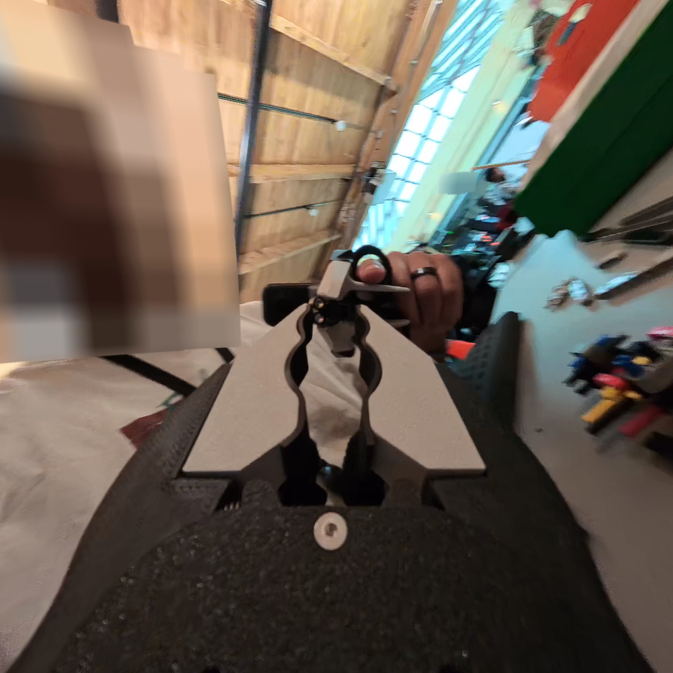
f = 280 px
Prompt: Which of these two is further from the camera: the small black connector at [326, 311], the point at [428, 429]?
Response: The small black connector at [326, 311] sits farther back.

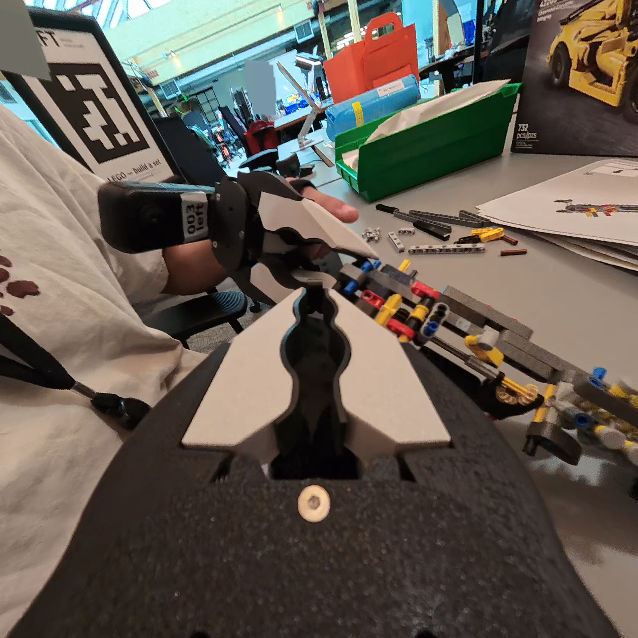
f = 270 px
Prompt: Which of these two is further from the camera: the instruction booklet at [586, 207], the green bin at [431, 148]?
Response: The green bin sits farther back.

